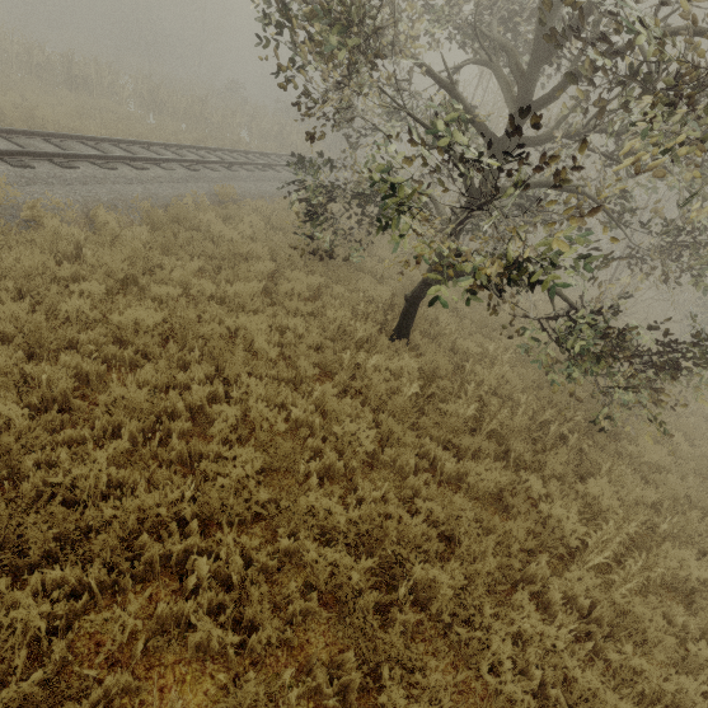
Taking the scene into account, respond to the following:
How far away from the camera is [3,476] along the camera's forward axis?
157 inches

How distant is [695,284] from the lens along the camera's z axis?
7518 mm

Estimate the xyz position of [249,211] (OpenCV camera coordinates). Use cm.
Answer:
(-315, -432, 1243)

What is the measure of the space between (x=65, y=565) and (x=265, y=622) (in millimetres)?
1828

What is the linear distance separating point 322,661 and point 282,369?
3992 mm

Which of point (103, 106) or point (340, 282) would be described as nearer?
point (340, 282)

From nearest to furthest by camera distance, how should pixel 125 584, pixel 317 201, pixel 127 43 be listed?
1. pixel 125 584
2. pixel 317 201
3. pixel 127 43

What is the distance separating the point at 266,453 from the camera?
4900 mm

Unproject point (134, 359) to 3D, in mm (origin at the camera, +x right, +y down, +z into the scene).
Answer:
(-3095, 71, 5826)

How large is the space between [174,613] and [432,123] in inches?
189

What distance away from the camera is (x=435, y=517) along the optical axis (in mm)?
4937

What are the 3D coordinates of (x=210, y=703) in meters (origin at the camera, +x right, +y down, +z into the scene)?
(-1.10, 2.68, 3.14)

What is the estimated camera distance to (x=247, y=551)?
156 inches

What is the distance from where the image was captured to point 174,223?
393 inches

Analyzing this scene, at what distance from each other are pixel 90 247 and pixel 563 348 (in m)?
8.95

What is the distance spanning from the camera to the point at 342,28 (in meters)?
4.84

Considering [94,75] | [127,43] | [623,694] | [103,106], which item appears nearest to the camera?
[623,694]

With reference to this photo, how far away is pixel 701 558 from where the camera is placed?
20.8 ft

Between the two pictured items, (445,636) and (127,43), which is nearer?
(445,636)

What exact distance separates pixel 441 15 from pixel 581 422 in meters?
8.67

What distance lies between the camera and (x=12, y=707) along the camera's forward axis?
2714 millimetres

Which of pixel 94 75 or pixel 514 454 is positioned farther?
pixel 94 75
